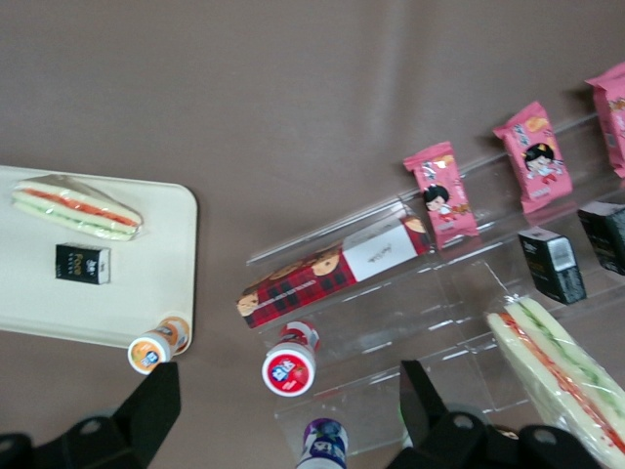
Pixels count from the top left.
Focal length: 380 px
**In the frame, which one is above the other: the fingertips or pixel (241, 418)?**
the fingertips

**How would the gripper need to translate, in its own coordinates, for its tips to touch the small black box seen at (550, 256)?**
240mm right / 4mm up / 219mm forward

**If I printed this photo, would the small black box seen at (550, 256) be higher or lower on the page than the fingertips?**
higher

